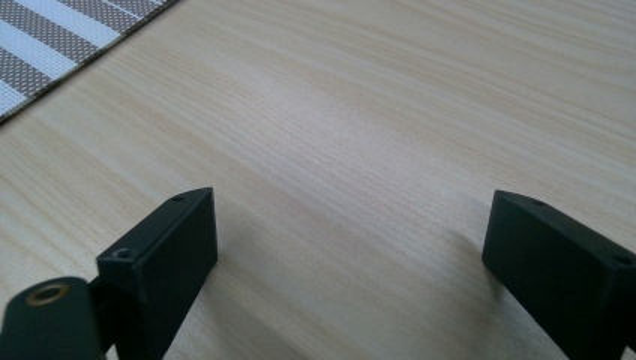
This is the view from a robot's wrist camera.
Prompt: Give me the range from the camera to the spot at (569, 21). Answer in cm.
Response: 15.5

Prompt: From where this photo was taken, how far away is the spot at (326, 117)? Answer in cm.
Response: 12.7

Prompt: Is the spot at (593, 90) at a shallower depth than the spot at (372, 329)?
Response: No.

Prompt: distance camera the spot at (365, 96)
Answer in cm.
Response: 13.2

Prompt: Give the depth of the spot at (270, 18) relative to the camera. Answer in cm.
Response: 15.6

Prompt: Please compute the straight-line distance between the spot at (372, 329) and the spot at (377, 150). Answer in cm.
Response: 6.0

